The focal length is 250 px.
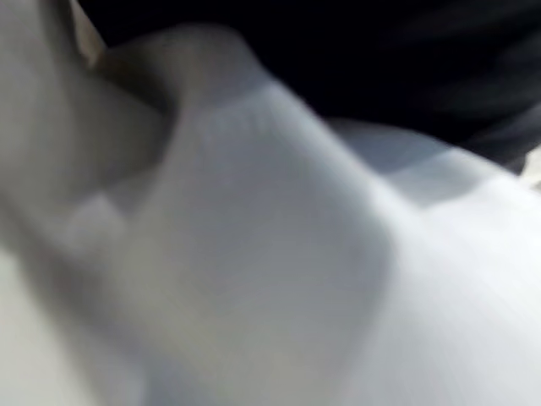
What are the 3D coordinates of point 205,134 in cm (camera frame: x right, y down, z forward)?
(-2.0, -2.1, 7.2)

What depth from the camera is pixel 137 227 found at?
0.217ft

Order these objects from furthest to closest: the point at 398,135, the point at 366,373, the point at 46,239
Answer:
the point at 398,135
the point at 46,239
the point at 366,373

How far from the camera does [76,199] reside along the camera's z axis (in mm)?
69

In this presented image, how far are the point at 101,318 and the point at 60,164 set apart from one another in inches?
1.64

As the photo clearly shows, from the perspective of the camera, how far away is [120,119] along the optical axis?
7.7 cm

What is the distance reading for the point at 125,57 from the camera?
7.8cm

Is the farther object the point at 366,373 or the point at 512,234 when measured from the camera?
the point at 512,234

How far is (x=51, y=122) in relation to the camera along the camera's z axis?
0.220ft

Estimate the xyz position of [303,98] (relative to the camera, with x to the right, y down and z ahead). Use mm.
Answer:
(11, -49, 111)

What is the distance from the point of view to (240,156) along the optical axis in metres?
0.069

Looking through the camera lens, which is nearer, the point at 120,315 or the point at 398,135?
the point at 120,315

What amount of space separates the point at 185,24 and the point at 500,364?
113mm

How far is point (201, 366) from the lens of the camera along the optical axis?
53 mm

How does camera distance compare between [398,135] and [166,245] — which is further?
[398,135]

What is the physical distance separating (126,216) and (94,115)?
0.107 feet

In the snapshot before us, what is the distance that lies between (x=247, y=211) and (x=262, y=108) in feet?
0.101

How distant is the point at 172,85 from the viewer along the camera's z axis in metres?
0.076

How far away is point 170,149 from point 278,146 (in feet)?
0.103

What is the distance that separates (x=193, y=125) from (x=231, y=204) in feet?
0.089

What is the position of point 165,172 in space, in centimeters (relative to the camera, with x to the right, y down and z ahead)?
(-3.1, -1.1, 7.1)

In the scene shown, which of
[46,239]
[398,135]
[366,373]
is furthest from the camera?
[398,135]

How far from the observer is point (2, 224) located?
6.2 centimetres
